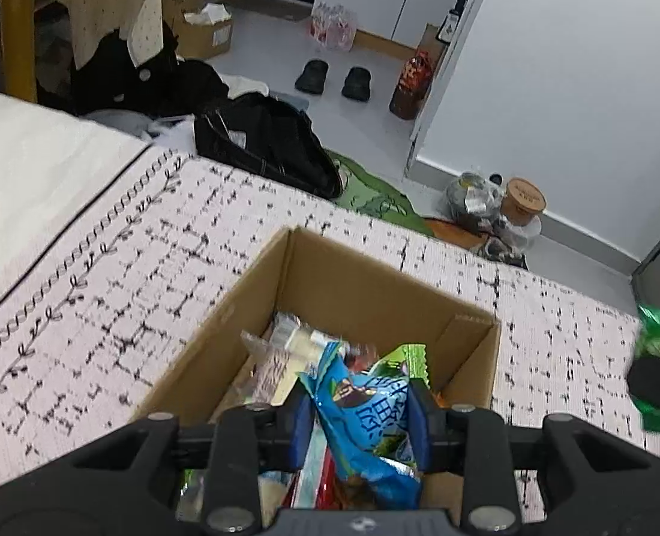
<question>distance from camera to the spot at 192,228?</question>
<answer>0.403 m, roughly.</answer>
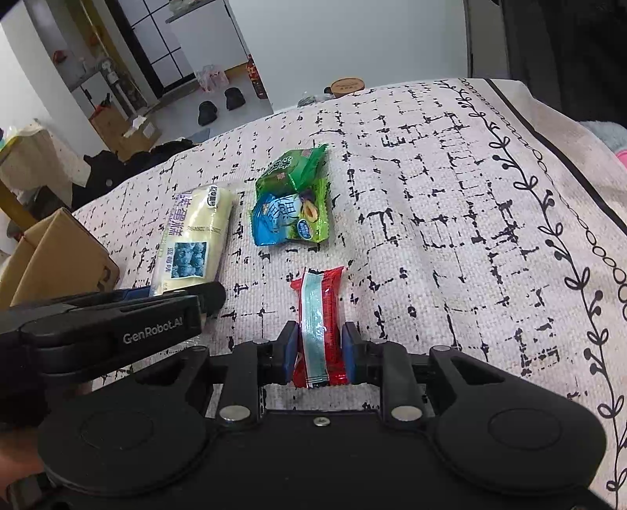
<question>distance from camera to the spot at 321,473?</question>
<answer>0.041 m, roughly.</answer>
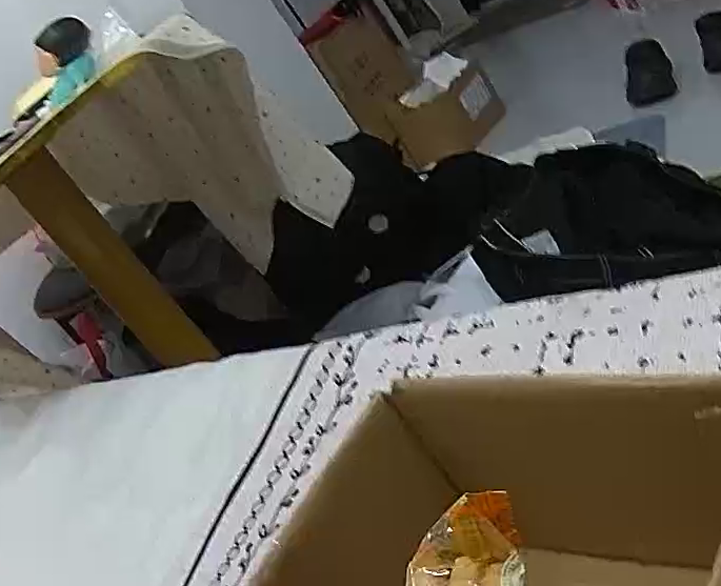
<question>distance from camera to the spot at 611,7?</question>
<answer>2.286 m, roughly.</answer>
